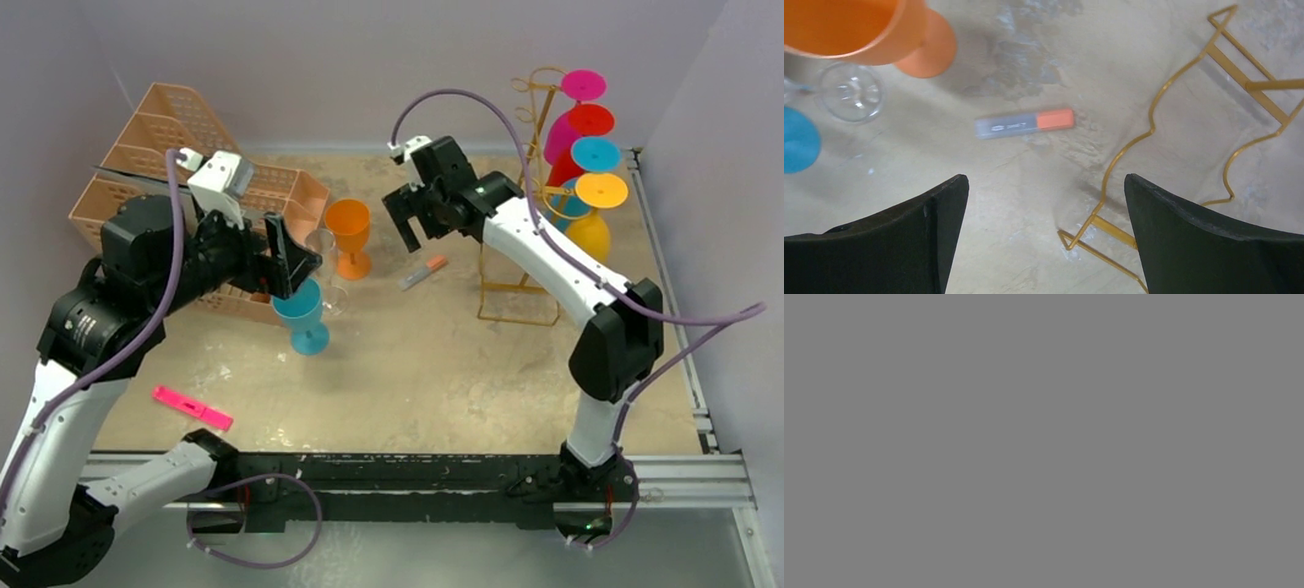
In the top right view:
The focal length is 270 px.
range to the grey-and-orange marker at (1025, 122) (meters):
0.310
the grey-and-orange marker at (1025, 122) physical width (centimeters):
2.5
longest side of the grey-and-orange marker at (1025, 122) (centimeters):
11.8
